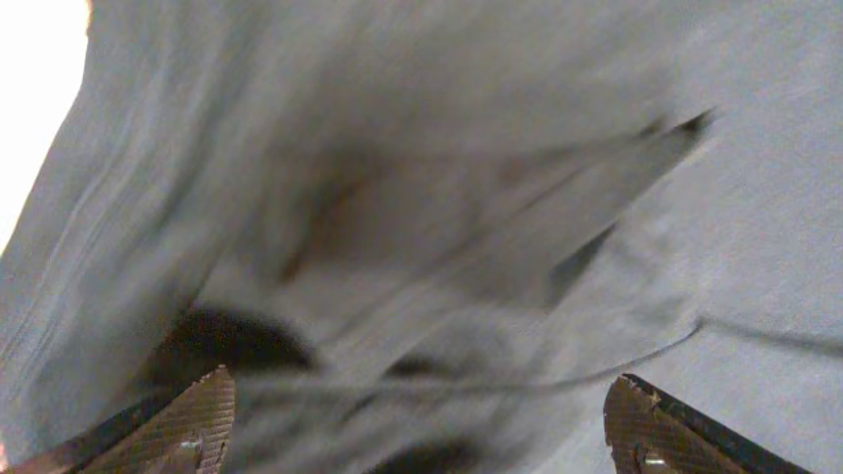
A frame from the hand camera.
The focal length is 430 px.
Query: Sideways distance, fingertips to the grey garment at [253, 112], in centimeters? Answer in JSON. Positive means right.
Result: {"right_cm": -5.5}
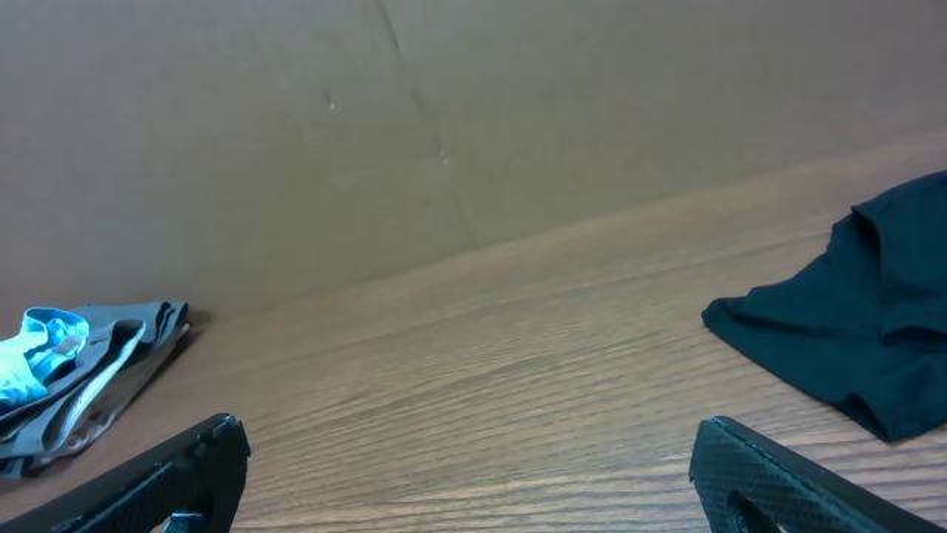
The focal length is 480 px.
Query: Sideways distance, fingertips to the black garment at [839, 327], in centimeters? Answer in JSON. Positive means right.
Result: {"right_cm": 24.2}
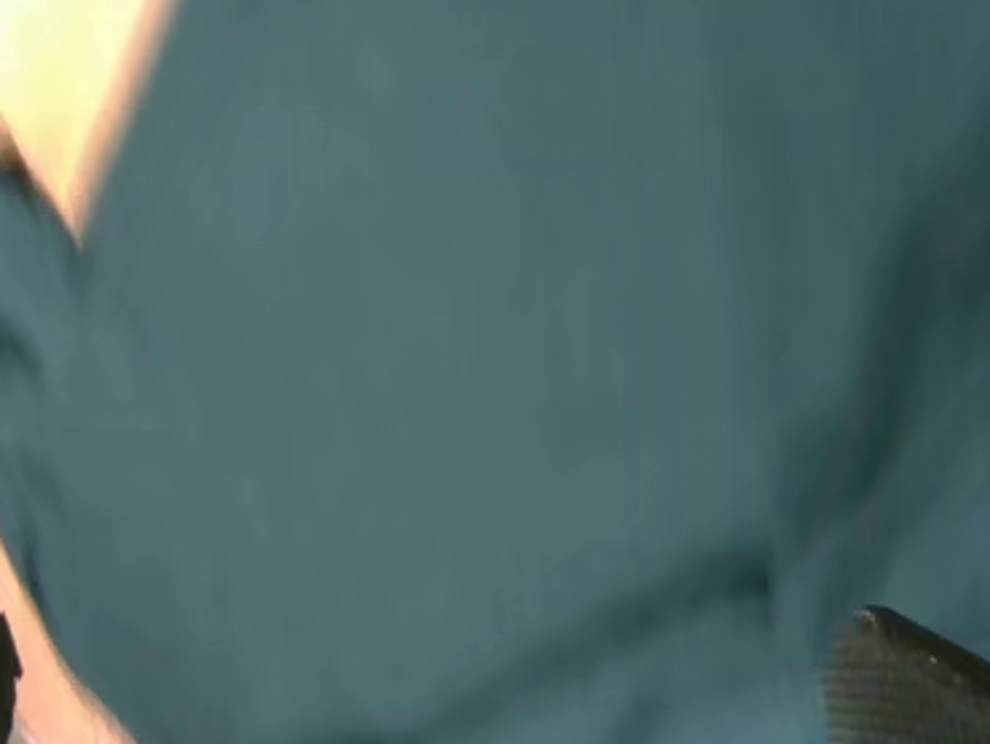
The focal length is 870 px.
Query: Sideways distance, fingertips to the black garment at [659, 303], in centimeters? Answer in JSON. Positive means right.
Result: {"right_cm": 6.3}
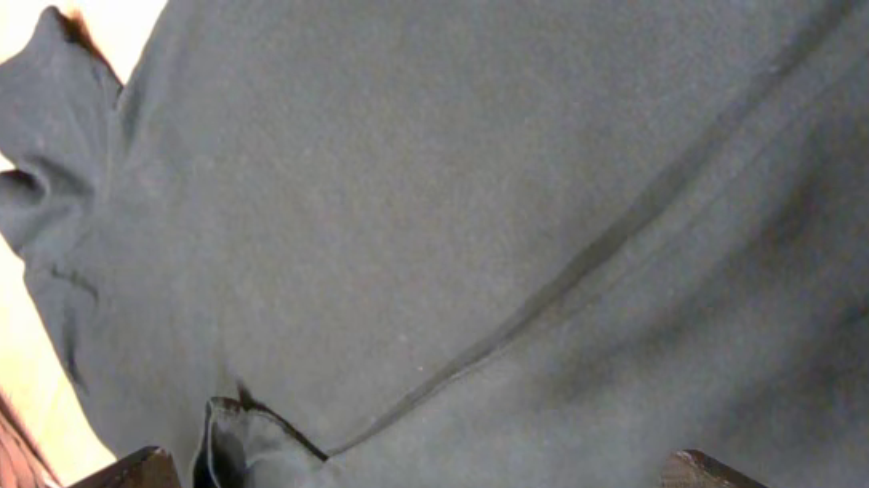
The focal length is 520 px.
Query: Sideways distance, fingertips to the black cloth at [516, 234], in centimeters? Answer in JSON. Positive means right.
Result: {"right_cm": 4.0}
